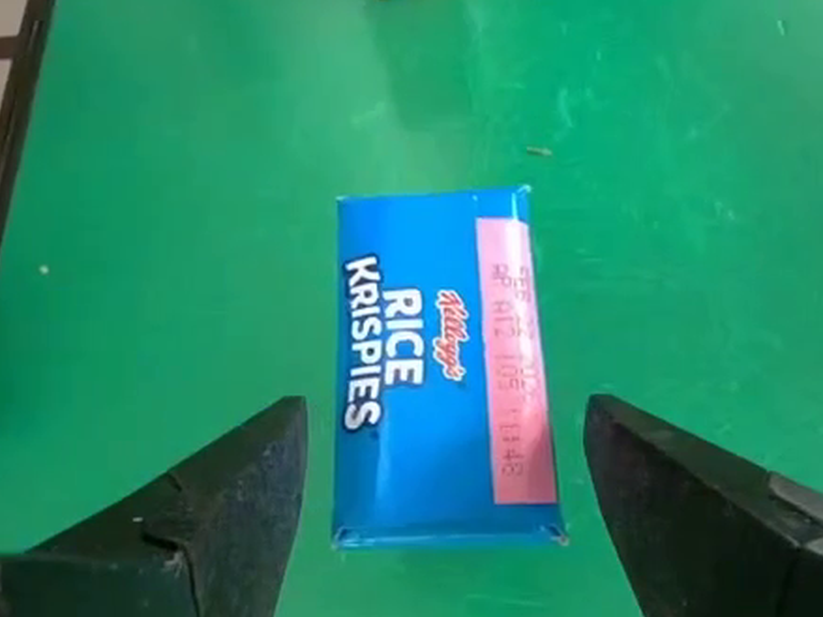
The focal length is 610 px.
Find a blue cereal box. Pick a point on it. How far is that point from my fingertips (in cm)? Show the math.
Where the fingertips would meet: at (463, 430), depth: about 10.9 cm
Blue cereal box: at (447, 471), depth: about 10.7 cm
Forward = object depth - fingertip depth = 10.7 - 10.9 = -0.2 cm
Right of the fingertips: about -0.3 cm
Down from the fingertips: about 0.7 cm
Total distance = sqrt(forward^2 + right^2 + down^2) = sqrt((-0.2)^2 + (-0.3)^2 + 0.7^2) = 0.8 cm
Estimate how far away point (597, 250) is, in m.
0.249
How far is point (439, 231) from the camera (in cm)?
12.0
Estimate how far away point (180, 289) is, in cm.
26.2
